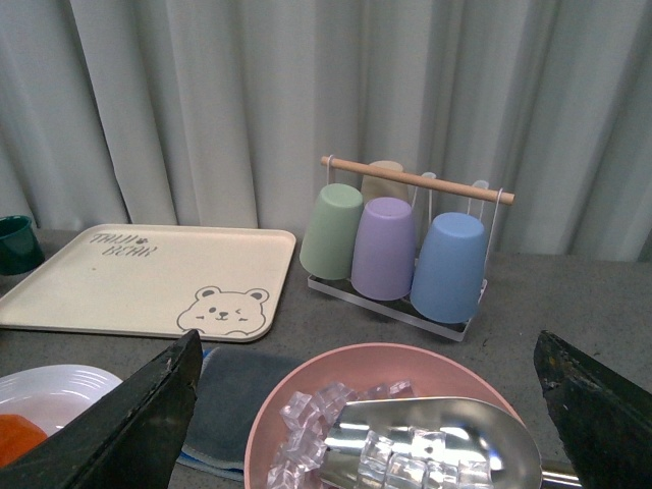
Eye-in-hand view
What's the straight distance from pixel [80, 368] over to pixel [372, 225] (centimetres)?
35.1 cm
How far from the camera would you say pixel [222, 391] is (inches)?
16.6 in
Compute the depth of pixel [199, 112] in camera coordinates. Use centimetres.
60.5 cm
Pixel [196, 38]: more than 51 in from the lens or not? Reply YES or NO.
NO
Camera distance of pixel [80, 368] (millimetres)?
431 mm
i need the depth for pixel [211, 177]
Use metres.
0.672 m
